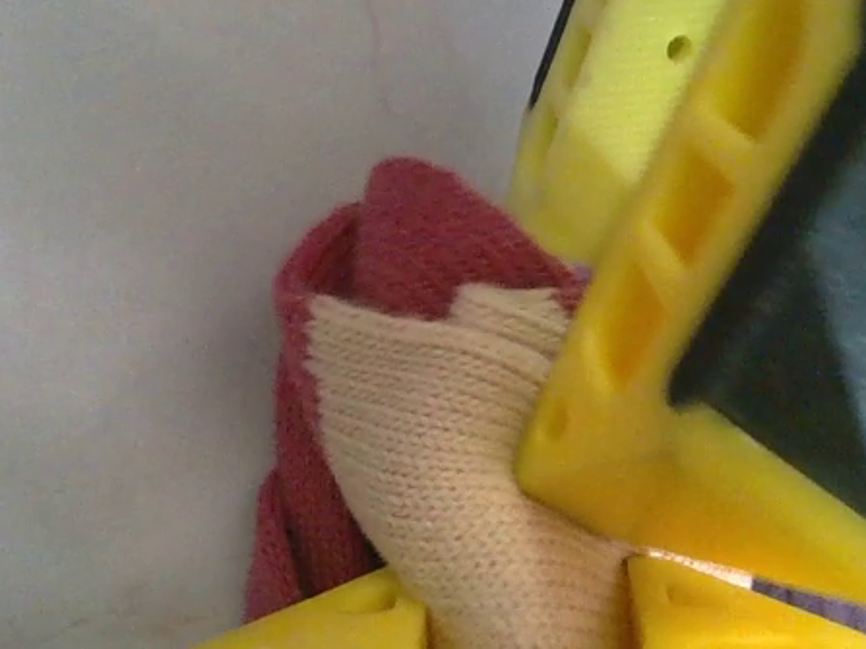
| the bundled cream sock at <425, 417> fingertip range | 1.3 in |
